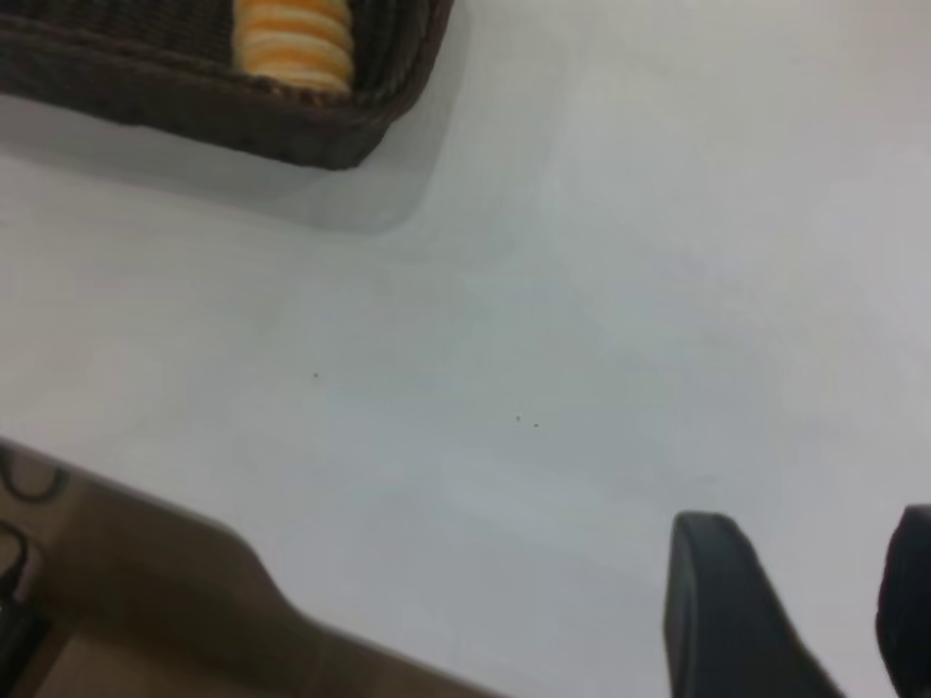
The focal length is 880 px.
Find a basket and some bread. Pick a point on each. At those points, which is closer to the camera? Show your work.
Basket: at (175, 86), depth: about 41.2 cm
Bread: at (294, 41), depth: about 46.1 cm
Comparison: 41.2 < 46.1
Closer: basket
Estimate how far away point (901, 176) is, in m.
0.540
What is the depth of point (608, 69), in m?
0.557
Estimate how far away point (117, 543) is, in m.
1.222
